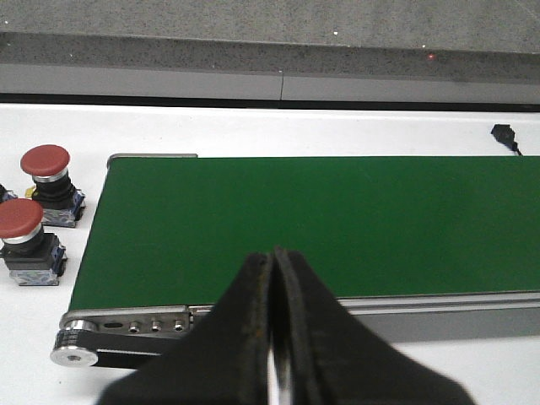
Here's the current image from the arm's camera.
The forward distance from the fingertips along the gripper's axis to the green conveyor belt seen at (383,225) is 8.3 in.
Distance from the claw tips to the red button seen at (44,160) is estimated at 12.4 in.
Aligning the TCP with the green conveyor belt seen at (383,225) requires a shift to the right.
